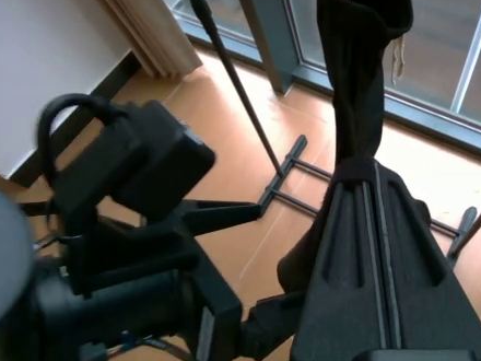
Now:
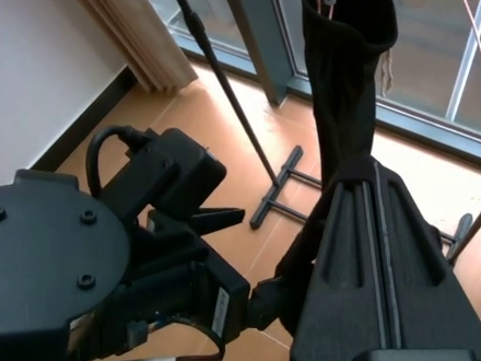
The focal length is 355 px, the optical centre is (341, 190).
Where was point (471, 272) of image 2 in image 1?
[474, 266]
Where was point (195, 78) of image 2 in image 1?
[199, 64]
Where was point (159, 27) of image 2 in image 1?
[163, 11]
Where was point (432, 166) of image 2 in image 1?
[437, 159]
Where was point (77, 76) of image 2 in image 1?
[80, 60]
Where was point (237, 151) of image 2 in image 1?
[241, 139]
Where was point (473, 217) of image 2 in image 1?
[478, 210]
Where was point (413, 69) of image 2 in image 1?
[421, 59]
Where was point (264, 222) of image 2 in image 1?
[267, 212]
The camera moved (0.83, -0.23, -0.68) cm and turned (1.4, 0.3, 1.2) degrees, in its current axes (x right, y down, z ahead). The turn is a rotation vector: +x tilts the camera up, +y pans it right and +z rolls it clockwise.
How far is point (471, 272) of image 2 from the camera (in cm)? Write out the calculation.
Same point in image 1: (474, 266)
Lens distortion: small
Without the rotation = (474, 266) rotated by (-1.4, -0.3, -1.2) degrees = (474, 272)
Parallax in x = 474 - 471 = 3 px, too small to triangulate
Depth by eye: about 127.9 cm
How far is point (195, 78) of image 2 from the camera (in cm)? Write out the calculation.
Same point in image 1: (199, 64)
Lens distortion: small
Without the rotation = (199, 64) rotated by (-1.4, -0.3, -1.2) degrees = (196, 76)
Parallax in y = 76 - 78 = -2 px, too small to triangulate
Depth by eye: about 174.5 cm
